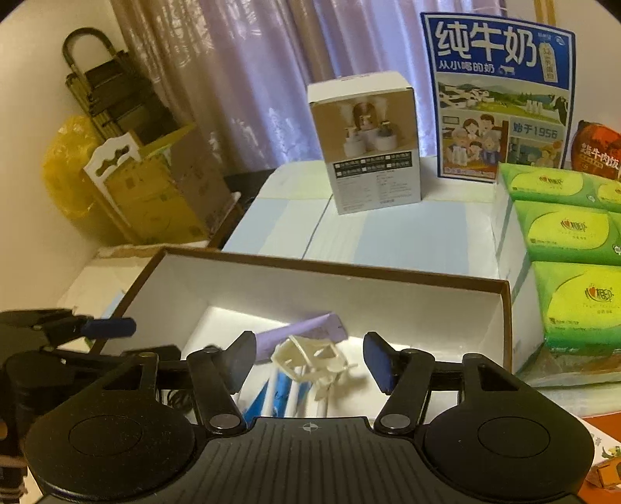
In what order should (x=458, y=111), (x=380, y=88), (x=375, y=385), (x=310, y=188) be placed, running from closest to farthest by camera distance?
(x=375, y=385)
(x=380, y=88)
(x=458, y=111)
(x=310, y=188)

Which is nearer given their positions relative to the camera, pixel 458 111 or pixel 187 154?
pixel 458 111

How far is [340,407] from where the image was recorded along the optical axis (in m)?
0.255

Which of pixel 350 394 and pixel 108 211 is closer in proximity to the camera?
pixel 350 394

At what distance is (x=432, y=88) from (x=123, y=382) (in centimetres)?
46.1

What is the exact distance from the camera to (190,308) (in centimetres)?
35.6

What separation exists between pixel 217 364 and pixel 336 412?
19.8cm

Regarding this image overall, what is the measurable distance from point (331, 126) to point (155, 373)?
13.55 inches

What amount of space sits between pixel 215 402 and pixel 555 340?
0.216 meters

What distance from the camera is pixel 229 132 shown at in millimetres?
1490

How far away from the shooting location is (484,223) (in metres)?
0.356

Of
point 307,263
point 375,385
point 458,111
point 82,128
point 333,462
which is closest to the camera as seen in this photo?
point 333,462

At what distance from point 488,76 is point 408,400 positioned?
42.6 centimetres

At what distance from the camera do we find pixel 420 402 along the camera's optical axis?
64 millimetres

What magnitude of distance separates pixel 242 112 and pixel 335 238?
4.311 feet

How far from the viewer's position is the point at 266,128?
1433mm

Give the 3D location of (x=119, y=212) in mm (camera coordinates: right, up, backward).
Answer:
(-836, 245, -1065)

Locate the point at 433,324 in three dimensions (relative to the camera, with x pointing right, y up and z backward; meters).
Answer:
(0.106, -0.048, -0.230)

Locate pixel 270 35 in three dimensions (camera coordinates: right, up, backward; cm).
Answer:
(-18.0, 107.3, -100.9)

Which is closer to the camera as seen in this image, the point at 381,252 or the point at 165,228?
the point at 381,252

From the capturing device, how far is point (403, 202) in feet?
1.377

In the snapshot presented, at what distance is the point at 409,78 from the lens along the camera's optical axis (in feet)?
3.297

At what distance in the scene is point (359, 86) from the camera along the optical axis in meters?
0.319
